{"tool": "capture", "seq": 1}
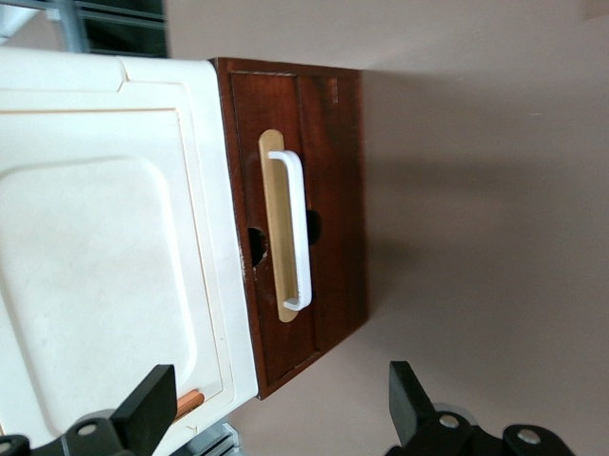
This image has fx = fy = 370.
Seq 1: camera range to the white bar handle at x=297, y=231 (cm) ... 36.4
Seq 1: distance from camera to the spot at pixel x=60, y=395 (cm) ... 26.1
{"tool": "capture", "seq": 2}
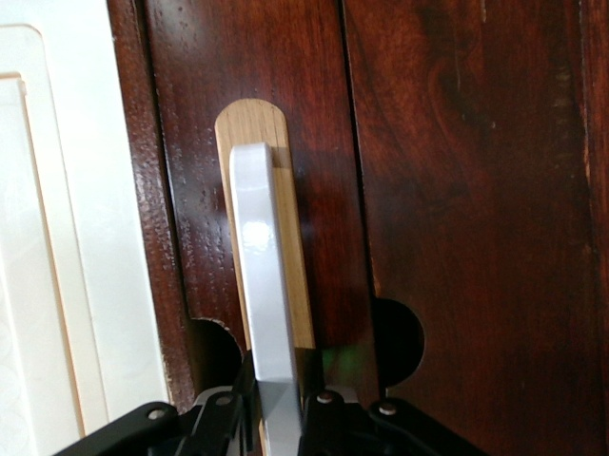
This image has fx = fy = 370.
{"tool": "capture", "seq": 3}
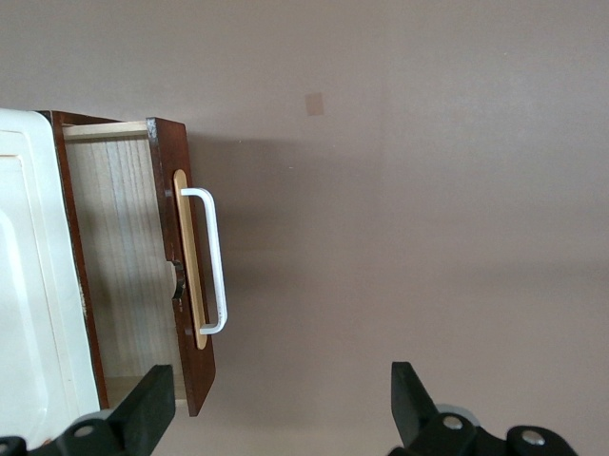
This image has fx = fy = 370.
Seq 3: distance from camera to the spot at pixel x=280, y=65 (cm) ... 49.5
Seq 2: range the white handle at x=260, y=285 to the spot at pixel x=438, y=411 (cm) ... 10.3
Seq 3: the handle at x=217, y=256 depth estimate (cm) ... 40.7
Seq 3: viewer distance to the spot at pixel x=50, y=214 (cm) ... 33.4
